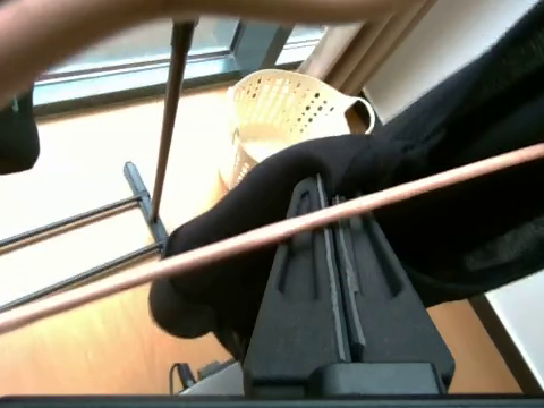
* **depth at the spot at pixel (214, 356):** 1.07 m
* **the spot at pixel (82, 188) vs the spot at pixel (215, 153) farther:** the spot at pixel (215, 153)
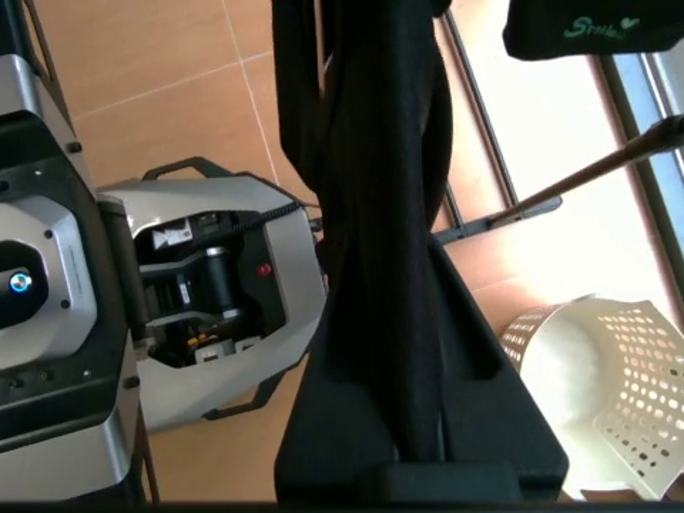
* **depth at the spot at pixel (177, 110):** 1.32 m
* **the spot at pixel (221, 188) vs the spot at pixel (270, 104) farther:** the spot at pixel (270, 104)
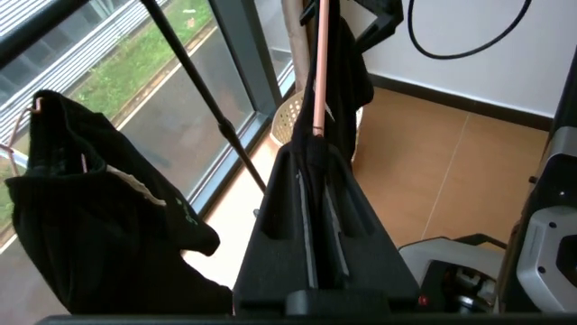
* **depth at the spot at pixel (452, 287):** 0.97 m
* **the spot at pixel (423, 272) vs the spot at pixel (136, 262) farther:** the spot at pixel (423, 272)
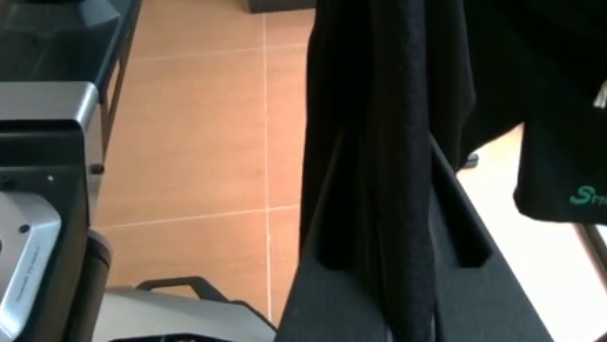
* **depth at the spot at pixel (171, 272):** 1.32 m
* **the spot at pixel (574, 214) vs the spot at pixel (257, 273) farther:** the spot at pixel (257, 273)
